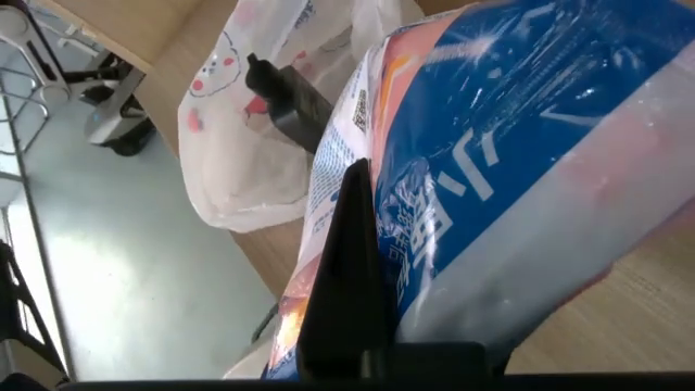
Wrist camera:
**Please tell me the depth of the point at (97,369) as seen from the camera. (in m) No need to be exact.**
1.59 metres.

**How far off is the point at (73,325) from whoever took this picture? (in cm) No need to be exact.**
175 centimetres.

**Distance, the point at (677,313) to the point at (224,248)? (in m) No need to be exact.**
1.44 metres.

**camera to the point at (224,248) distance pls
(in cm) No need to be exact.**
148 centimetres.

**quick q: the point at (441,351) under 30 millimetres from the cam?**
Nope.

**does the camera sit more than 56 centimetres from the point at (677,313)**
Nope.

